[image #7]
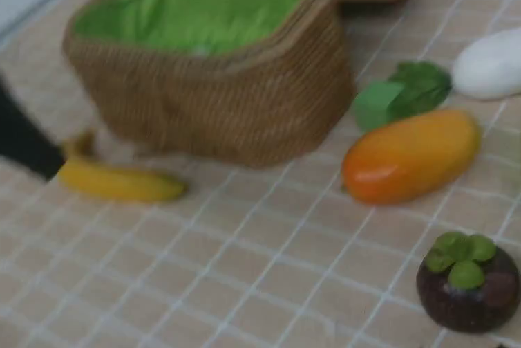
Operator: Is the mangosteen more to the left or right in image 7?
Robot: right
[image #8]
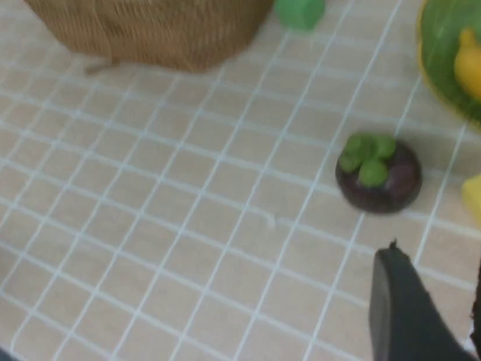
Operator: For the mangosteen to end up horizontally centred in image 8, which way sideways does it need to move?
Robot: left
